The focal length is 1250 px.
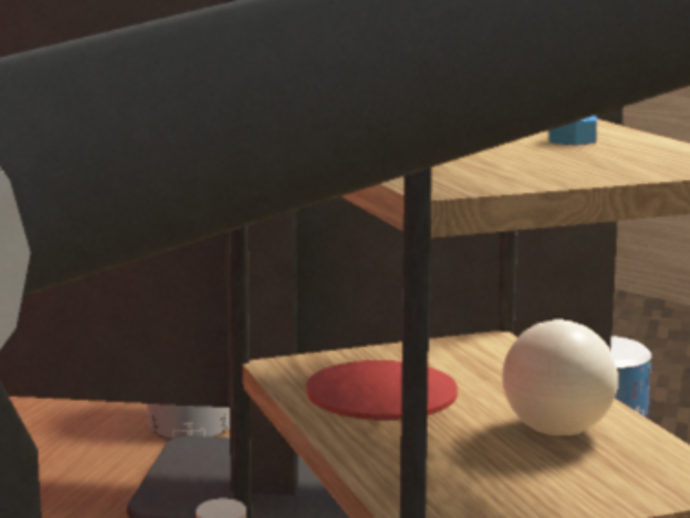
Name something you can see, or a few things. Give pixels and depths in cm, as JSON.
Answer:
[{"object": "nut", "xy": [575, 133], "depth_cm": 69.3}]

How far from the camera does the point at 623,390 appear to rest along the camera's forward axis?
1114 mm

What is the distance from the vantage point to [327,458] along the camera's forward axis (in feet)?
2.33

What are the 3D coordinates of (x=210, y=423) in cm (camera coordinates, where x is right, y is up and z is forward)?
(-13.0, -15.7, 120.1)

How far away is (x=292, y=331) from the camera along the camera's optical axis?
103.6cm

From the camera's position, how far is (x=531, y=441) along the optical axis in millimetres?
735

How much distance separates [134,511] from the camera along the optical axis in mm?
1042

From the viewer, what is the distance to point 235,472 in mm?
880

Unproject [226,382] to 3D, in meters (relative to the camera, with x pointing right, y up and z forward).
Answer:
(-0.103, -0.107, 1.083)

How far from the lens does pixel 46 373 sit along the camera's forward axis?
1.10 m

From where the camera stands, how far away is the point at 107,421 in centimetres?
125.3
